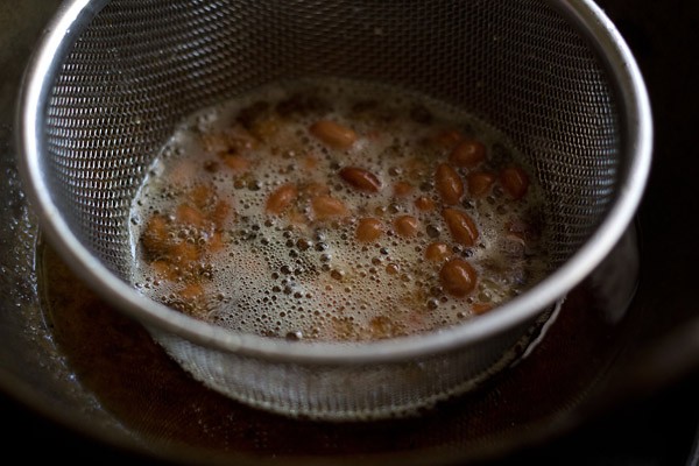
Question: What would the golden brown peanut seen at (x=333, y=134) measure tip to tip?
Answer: ~0.6 inches.

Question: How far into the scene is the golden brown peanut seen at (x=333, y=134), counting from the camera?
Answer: ~15.6 inches.

